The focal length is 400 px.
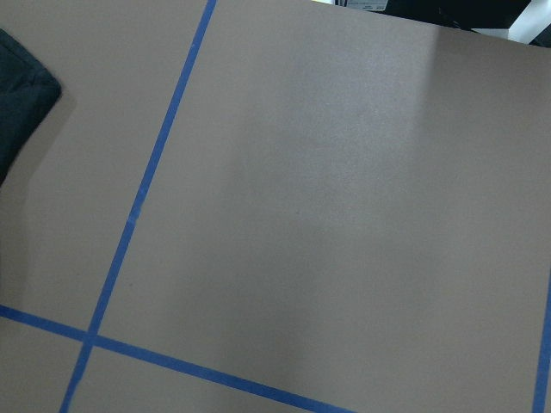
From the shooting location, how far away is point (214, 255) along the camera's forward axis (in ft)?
1.260

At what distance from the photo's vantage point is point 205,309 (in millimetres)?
373

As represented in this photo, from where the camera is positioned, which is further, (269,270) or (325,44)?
(325,44)

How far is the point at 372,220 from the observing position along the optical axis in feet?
1.262

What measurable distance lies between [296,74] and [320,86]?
29 mm

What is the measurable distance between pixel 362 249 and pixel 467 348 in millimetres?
125

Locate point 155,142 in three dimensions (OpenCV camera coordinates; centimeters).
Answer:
(-12.6, -6.5, 41.3)

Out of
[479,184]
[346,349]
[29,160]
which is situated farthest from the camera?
[29,160]

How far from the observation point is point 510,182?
386 mm

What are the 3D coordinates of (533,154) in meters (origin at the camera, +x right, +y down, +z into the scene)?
(0.253, -0.050, 0.391)

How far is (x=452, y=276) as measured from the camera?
369mm

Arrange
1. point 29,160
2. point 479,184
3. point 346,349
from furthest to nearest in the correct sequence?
1. point 29,160
2. point 479,184
3. point 346,349

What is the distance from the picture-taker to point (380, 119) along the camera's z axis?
0.407 metres

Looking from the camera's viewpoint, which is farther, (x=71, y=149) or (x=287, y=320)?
(x=71, y=149)

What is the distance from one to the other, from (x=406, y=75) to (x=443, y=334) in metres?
0.260

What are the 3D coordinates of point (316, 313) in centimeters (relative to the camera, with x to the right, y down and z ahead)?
(3.7, 10.0, 36.8)

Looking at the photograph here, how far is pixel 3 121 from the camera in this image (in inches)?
16.32

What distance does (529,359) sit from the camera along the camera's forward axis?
350mm

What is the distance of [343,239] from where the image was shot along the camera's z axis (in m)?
0.382

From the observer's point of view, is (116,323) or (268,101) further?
(268,101)

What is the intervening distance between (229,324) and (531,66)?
403 millimetres

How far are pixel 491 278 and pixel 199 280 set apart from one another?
0.893 feet

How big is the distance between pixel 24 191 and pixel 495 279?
0.470 m
